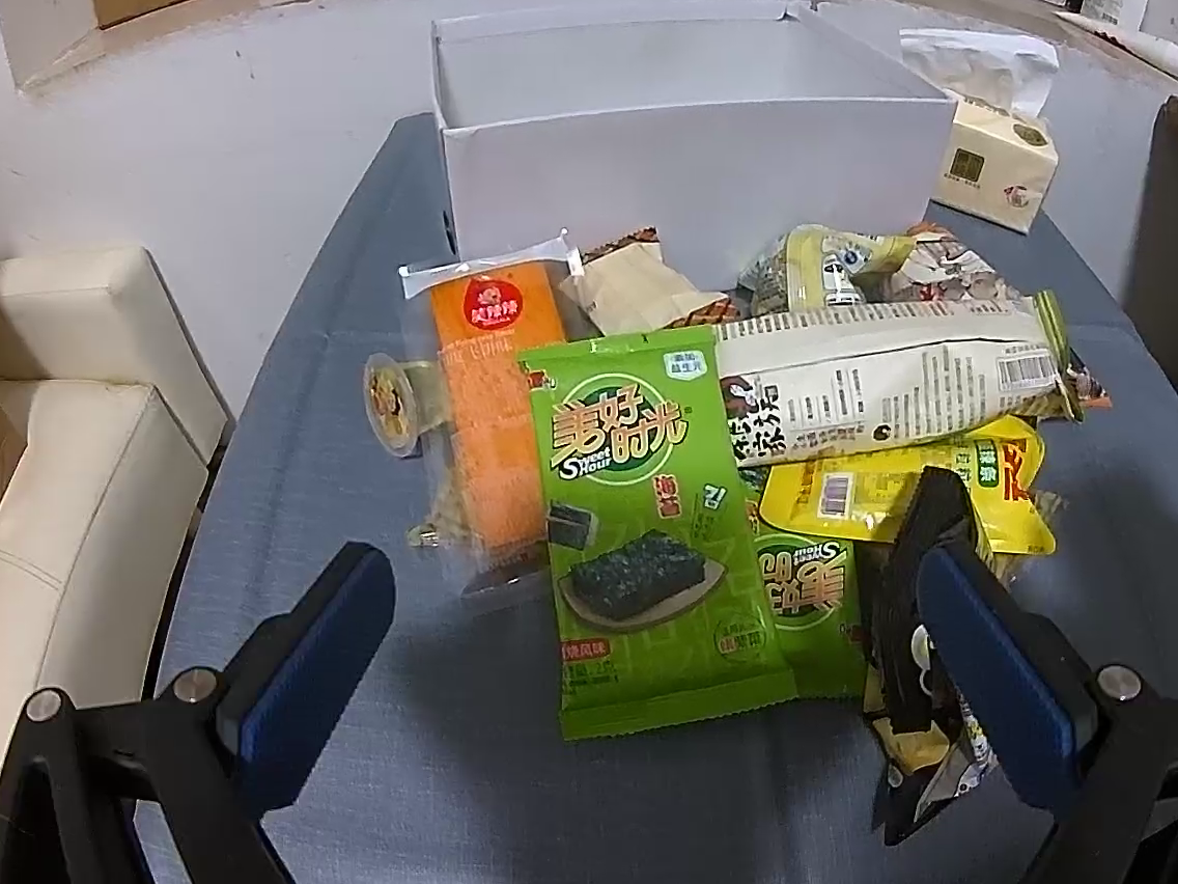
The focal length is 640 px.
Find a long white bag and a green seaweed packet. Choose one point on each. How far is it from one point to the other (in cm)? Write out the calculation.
Long white bag: at (891, 381), depth ≈ 24.5 cm
Green seaweed packet: at (652, 536), depth ≈ 21.2 cm
Difference in the image plane ≈ 10.8 cm
Depth difference = 24.5 - 21.2 = 3.3 cm
Distance = √(difference in the image plane² + depth difference²) = √(10.8² + 3.3²) = 11.3 cm
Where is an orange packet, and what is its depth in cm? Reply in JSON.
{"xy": [492, 391], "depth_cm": 24.8}
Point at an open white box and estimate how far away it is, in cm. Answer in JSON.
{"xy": [694, 153], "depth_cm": 29.9}
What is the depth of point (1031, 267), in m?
0.418
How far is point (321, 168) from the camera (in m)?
0.566
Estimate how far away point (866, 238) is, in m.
0.298
